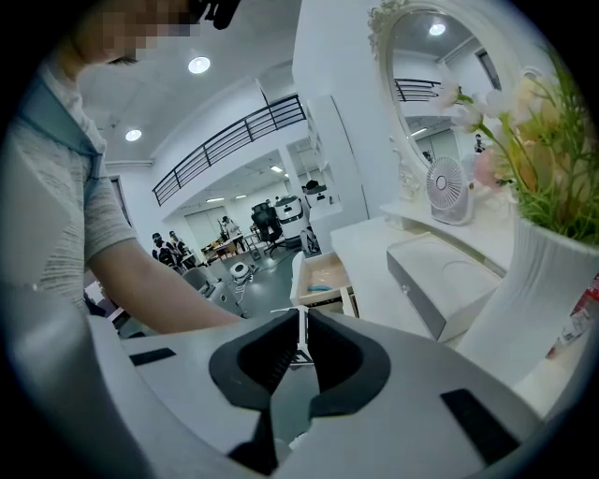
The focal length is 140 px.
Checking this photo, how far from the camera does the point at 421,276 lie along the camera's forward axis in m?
0.22

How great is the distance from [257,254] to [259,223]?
89.9cm

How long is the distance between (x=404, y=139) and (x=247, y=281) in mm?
2655

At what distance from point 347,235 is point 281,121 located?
12.519ft

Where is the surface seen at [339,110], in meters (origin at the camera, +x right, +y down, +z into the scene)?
(0.329, -1.172, 0.988)

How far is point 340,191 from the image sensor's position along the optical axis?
130.0cm

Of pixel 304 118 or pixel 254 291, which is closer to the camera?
pixel 254 291

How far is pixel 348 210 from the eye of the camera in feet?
4.46

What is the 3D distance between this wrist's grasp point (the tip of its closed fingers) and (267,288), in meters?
2.02

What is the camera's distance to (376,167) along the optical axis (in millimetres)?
828

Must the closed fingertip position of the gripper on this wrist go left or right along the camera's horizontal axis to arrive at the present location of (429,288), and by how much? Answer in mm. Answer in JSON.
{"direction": "right", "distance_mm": 221}

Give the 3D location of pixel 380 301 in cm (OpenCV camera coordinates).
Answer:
(18.1, 14.3, 29.1)

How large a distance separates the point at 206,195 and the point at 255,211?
116.77 inches

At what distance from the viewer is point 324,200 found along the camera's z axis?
2728 mm

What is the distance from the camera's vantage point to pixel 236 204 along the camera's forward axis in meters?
5.30

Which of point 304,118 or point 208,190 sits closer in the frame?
point 304,118

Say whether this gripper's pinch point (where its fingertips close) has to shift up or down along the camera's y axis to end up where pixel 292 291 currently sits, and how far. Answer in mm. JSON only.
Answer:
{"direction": "down", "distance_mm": 139}

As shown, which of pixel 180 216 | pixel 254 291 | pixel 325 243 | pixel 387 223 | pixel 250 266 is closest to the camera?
pixel 387 223

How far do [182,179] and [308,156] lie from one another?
14.094ft

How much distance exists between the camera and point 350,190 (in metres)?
1.28

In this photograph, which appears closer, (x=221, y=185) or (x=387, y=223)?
(x=387, y=223)

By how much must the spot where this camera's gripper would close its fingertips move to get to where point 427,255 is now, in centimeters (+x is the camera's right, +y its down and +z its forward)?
(28.3, -1.9, 14.7)

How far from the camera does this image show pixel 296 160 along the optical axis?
13.877 feet

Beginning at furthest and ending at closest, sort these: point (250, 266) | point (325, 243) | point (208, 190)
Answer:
point (208, 190) → point (250, 266) → point (325, 243)

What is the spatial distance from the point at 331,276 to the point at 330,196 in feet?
5.07

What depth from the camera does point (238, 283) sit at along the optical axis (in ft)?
7.74

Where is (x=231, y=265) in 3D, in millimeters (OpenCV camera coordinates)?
(-1880, 653, 3479)
